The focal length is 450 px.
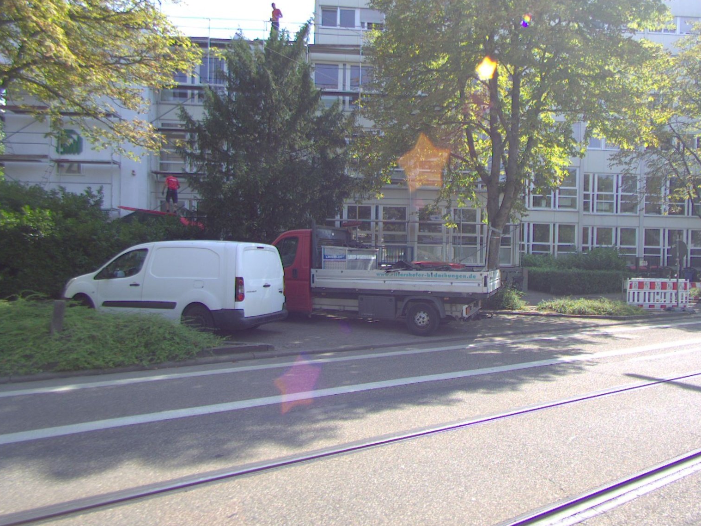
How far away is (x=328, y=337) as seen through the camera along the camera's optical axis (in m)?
8.59

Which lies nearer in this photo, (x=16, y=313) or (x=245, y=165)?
(x=16, y=313)

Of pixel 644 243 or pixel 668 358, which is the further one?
pixel 644 243

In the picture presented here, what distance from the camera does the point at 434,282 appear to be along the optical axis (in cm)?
914

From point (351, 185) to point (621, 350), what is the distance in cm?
1053

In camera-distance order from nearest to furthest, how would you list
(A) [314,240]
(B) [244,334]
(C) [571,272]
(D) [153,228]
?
(B) [244,334]
(A) [314,240]
(D) [153,228]
(C) [571,272]

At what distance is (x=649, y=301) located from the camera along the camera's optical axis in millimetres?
14479

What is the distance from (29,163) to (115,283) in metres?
16.4

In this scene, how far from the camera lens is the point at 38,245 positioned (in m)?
12.2

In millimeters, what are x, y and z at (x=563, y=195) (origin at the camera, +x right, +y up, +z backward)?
(14803, 4517, -30648)

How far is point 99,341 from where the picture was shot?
22.0ft

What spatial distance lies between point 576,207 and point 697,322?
20.9m

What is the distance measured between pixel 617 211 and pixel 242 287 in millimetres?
32389

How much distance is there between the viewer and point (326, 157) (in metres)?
14.4

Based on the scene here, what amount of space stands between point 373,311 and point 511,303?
568cm

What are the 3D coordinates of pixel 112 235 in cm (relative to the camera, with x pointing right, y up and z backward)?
(-654, 74, -1305)

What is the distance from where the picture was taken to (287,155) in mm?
14706

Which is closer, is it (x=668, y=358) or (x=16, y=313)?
(x=668, y=358)

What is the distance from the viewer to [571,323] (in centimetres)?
1080

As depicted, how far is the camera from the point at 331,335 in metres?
8.79

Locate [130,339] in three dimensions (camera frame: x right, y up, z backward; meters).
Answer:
(-3.18, -1.07, -6.84)

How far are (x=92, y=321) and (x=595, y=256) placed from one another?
81.4 ft

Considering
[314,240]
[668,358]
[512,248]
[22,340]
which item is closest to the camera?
[22,340]
